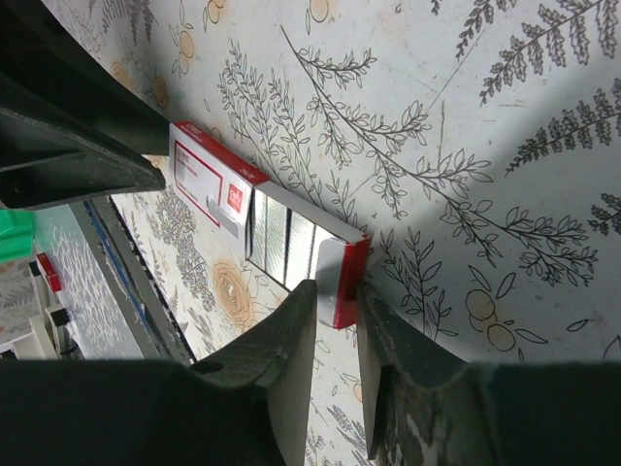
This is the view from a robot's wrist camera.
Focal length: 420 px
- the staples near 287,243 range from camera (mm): 163
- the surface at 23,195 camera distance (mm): 217
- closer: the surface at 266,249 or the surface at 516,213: surface at 516,213
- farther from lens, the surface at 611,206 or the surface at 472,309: surface at 472,309
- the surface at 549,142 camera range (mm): 90
